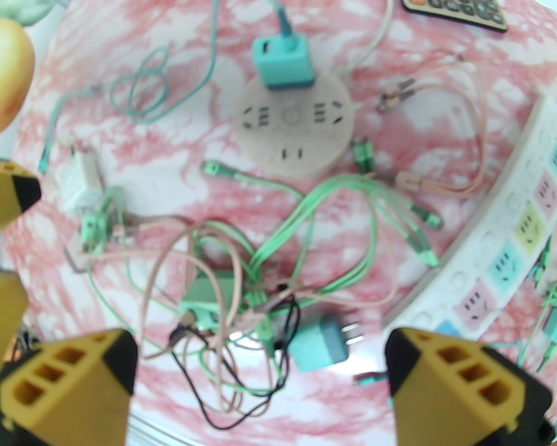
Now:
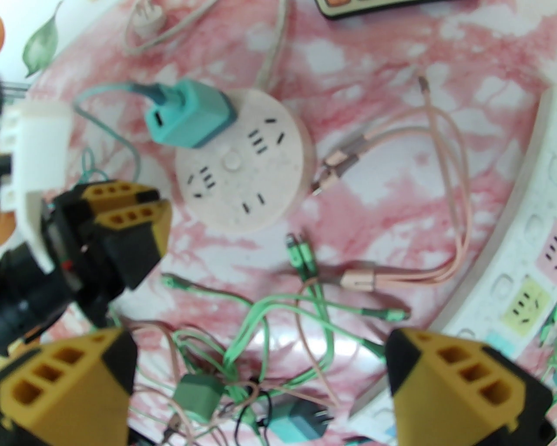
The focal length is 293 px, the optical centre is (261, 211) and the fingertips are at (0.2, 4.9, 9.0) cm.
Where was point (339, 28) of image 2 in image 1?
[412, 18]
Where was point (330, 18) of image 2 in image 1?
[408, 10]
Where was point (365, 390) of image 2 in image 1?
[395, 304]
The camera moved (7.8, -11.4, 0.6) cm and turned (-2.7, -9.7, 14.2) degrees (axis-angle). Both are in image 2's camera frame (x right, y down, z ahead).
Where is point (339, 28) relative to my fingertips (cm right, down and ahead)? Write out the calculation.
In image 1: (412, 18)
Lens distortion: too large to triangulate
Depth ≈ 17.7 cm
Right of the camera ≈ 5.8 cm
Down from the camera ≈ -13.6 cm
From the fingertips = (right, down, depth) − fingertips = (5.8, -13.6, 17.7) − (0.2, 4.9, 9.0) = (5.6, -18.5, 8.7) cm
Between the fingers? no
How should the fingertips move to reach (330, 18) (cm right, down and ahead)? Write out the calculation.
In image 1: (408, 10)
Lens distortion: too large to triangulate
Depth ≈ 16.9 cm
Right of the camera ≈ 5.0 cm
Down from the camera ≈ -13.9 cm
From the fingertips = (right, down, depth) − fingertips = (5.0, -13.9, 16.9) − (0.2, 4.9, 9.0) = (4.8, -18.8, 7.9) cm
Between the fingers? no
